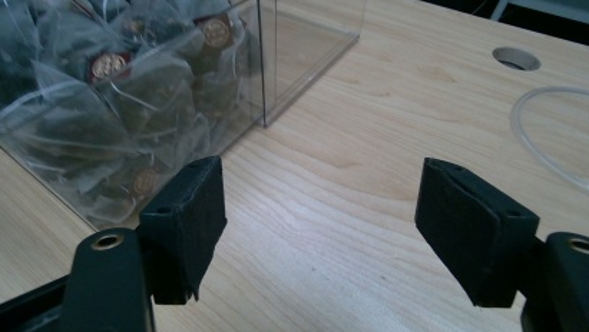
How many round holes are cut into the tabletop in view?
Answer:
There is one round hole in the tabletop.
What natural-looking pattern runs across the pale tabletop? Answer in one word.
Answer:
Woodgrain
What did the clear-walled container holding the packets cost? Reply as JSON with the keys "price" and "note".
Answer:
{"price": null, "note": "The photo doesn't show what the container cost, so I can't tell."}
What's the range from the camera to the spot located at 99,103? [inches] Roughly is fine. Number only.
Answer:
6
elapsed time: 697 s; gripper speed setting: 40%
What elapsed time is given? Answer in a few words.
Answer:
697 s
